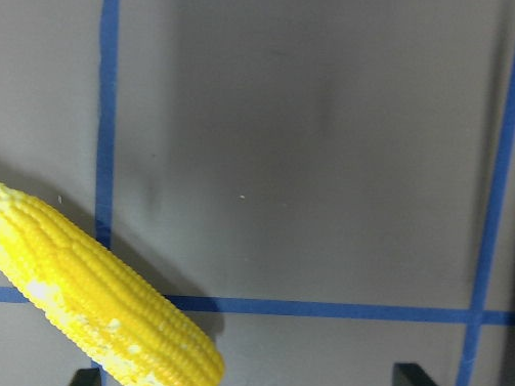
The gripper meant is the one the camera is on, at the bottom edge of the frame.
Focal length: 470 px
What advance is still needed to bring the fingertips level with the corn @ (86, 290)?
About 0.090 m.

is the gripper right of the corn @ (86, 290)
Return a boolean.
true

